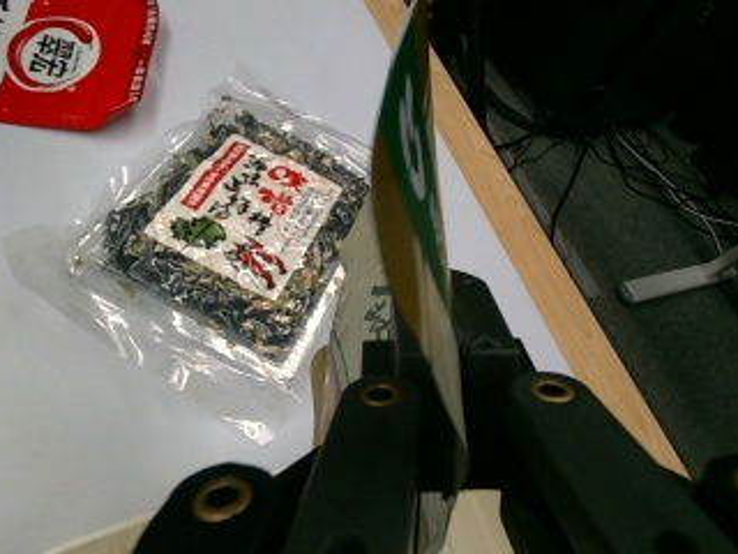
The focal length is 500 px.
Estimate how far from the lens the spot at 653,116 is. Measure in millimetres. About 1833 millimetres from the camera.
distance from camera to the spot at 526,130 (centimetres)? About 167.4 centimetres.
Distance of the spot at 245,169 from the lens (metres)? About 0.391 metres.
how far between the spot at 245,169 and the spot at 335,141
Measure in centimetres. Approximately 8.8 centimetres.
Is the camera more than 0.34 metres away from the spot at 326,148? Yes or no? Yes
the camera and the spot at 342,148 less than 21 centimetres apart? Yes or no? No
